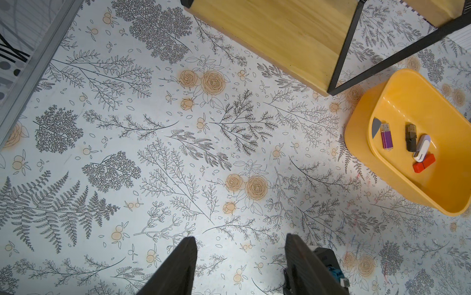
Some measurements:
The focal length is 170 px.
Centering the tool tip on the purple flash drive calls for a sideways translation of 29.8 cm to the right.
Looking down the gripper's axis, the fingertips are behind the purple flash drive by 23.9 cm.
